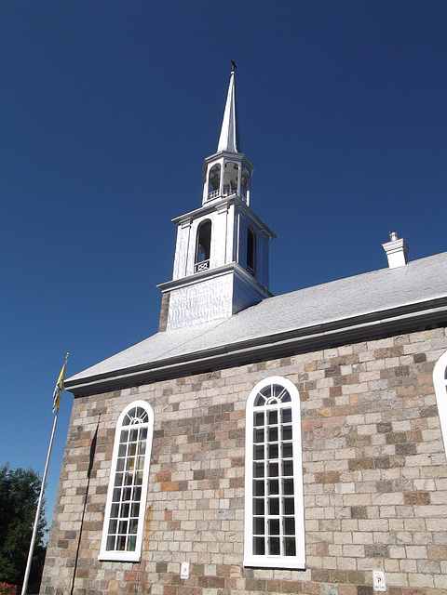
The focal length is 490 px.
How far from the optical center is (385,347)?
9.31 meters

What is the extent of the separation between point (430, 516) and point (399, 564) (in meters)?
0.90

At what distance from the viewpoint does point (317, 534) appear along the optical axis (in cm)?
852

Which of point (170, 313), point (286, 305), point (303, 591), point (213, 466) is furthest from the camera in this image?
point (170, 313)

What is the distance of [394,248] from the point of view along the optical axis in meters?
14.5

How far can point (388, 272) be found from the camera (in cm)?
1376

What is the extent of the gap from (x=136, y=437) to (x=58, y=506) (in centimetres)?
269

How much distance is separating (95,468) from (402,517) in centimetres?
744

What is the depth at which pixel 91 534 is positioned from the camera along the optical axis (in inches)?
448

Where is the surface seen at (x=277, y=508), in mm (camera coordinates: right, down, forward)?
(1015, 3997, 9320)

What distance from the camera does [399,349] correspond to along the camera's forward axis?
9141 millimetres

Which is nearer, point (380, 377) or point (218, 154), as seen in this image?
point (380, 377)

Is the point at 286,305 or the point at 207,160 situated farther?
the point at 207,160

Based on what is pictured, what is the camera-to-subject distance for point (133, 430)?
12070mm

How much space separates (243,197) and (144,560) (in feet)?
45.6

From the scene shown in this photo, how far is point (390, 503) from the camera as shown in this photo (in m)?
8.06

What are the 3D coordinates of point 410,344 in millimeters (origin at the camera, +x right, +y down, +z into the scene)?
(3440, 866, 9062)

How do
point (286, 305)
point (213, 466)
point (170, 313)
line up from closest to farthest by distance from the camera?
point (213, 466) → point (286, 305) → point (170, 313)

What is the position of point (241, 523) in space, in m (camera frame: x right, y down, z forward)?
(0.35, 4.33, 9.38)

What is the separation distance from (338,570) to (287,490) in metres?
1.64

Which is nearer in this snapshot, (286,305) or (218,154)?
(286,305)

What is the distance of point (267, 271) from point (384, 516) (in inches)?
469

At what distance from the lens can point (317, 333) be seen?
10023 mm
